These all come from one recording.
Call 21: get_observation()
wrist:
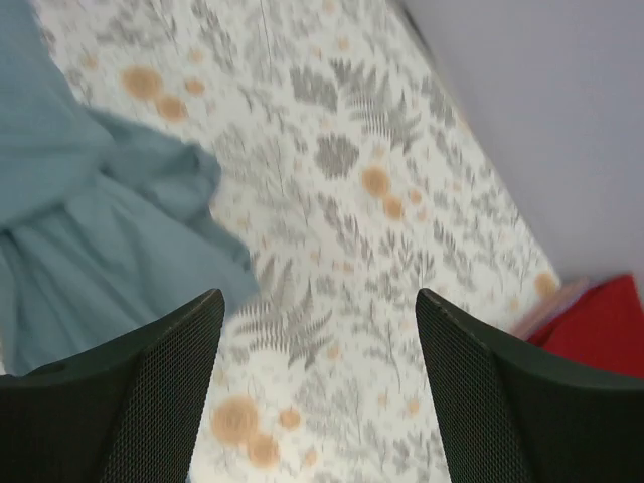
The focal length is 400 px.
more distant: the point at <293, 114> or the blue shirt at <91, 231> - the point at <293, 114>
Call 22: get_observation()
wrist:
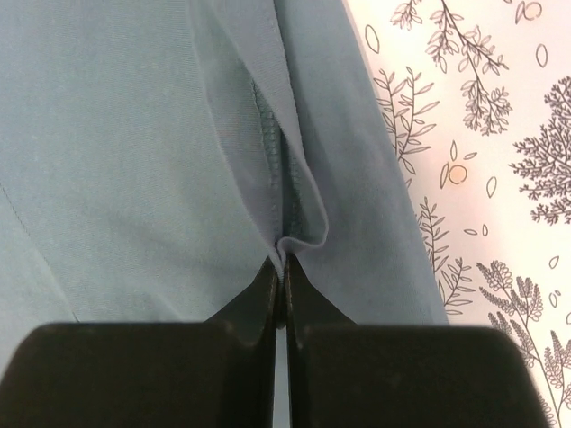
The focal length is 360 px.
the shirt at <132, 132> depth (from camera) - 15.1 centimeters
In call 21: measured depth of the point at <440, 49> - 57.3 centimeters
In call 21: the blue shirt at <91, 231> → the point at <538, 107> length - 52.0 centimeters
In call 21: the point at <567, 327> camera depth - 46.2 centimeters
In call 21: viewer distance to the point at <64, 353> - 28.8 centimeters
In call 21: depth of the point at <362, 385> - 43.7 centimeters
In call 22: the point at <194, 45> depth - 14.1 centimeters
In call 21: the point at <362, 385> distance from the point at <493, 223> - 28.9 centimeters
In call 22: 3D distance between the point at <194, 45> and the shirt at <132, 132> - 4.5 centimeters
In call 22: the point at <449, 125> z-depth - 14.0 centimeters
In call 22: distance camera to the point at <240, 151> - 14.2 centimeters
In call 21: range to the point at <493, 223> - 54.7 centimeters
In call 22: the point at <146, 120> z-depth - 14.9 centimeters
